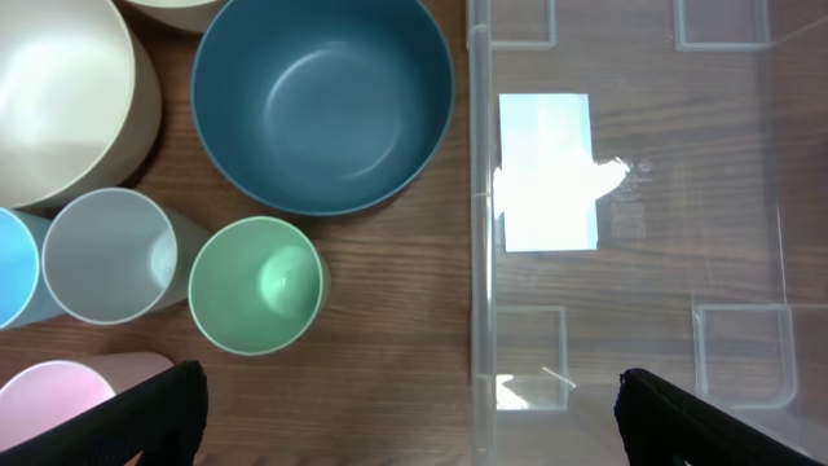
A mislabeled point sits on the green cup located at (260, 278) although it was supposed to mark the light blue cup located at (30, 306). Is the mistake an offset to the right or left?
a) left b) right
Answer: b
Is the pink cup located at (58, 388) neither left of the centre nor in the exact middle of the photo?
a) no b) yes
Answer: a
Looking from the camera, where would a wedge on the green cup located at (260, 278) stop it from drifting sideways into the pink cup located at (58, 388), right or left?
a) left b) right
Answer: a
